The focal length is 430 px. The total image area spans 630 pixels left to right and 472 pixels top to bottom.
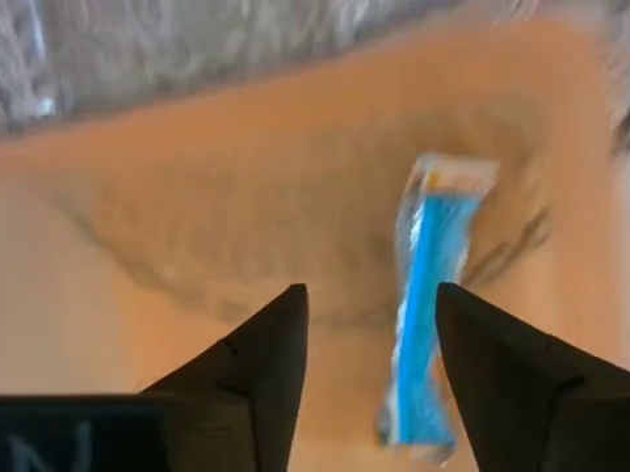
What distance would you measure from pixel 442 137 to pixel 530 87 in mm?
40

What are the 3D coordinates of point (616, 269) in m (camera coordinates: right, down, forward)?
(0.126, 0.014, 0.170)

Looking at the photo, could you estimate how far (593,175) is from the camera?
0.166 m

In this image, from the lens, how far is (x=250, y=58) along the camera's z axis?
0.676ft

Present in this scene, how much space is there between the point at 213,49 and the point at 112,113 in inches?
2.77

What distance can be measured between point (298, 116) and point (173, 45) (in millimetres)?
77

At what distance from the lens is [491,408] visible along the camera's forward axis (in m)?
0.076

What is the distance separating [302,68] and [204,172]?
0.073m

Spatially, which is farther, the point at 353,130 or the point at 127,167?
the point at 127,167

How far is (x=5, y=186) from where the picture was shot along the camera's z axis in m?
0.274

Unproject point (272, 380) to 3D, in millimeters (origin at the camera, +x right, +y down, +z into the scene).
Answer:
(-7, 23, 68)

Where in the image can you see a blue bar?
(428, 314)

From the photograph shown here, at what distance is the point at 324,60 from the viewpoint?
0.194m

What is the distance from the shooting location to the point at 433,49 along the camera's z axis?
0.178 meters

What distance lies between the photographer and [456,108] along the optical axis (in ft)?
0.587

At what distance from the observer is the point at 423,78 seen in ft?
0.595

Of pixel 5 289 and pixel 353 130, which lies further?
pixel 5 289

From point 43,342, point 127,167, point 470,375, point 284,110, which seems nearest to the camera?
point 470,375
